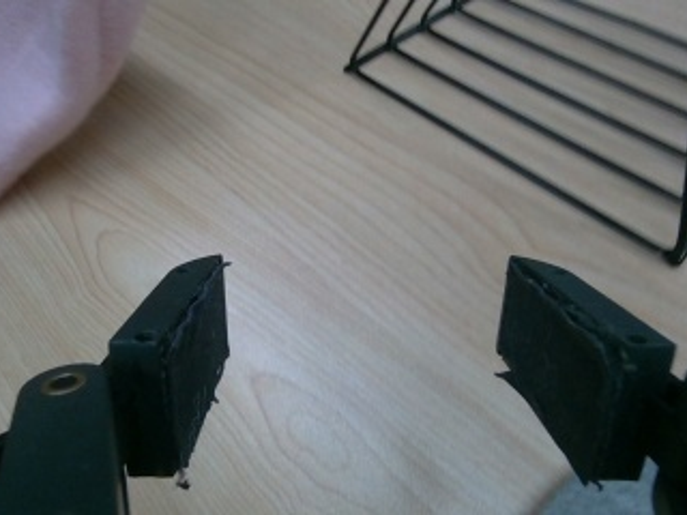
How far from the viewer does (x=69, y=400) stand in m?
0.061

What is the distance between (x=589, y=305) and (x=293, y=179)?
16.6 centimetres

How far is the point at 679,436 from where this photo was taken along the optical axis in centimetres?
6.3

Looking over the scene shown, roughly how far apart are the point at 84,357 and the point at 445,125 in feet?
0.649

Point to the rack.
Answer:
[597, 119]

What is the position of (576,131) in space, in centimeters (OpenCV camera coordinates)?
(11.9, -6.4, 24.3)

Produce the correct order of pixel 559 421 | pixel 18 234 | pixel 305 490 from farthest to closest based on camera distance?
1. pixel 18 234
2. pixel 305 490
3. pixel 559 421

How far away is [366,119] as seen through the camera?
249 mm

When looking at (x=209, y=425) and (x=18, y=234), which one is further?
(x=18, y=234)

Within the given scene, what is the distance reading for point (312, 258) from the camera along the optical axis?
198 mm

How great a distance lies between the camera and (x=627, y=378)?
0.067m

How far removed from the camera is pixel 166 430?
6.9cm

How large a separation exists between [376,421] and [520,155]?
0.493 feet

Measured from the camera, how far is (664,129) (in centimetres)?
24.4

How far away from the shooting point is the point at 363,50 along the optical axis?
0.285 metres

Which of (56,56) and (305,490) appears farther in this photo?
(56,56)

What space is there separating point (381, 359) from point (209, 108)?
170 mm

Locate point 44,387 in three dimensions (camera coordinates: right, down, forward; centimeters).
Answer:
(-4.2, 1.8, 6.3)
